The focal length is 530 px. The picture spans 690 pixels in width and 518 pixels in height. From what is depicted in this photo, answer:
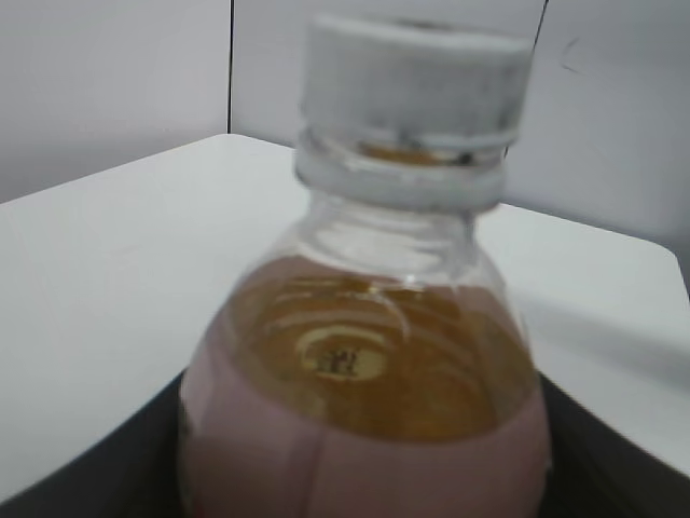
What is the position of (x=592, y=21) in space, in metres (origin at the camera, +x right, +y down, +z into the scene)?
(0.249, -0.222, 0.540)

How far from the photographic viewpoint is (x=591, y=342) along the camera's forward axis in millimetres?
383

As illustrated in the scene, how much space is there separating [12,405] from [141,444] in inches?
9.17

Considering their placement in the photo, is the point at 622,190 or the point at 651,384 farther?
the point at 622,190

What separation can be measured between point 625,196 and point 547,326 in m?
0.274

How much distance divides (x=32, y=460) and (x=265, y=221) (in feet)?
0.956

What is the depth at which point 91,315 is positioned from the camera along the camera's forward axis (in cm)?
33.7

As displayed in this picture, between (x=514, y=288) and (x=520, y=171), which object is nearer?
(x=514, y=288)

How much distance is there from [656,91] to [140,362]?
0.538 m

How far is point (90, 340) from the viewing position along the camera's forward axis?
0.315m

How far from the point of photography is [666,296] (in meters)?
0.464

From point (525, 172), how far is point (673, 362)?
0.300 meters

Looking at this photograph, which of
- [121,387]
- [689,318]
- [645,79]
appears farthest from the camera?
[645,79]

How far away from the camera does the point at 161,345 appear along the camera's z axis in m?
0.319

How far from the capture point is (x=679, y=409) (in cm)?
32.7

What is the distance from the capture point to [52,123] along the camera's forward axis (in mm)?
553

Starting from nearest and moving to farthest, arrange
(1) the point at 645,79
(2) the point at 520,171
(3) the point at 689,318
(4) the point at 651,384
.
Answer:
(4) the point at 651,384
(3) the point at 689,318
(1) the point at 645,79
(2) the point at 520,171

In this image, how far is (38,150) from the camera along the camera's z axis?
0.551 m

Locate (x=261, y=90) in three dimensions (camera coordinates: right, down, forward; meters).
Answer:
(-0.112, -0.202, 0.709)

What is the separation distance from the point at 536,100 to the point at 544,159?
0.066 metres

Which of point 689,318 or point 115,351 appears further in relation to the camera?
point 689,318

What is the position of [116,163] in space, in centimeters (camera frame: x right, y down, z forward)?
(-27.1, -9.3, 63.4)

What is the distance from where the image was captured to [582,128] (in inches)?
22.88
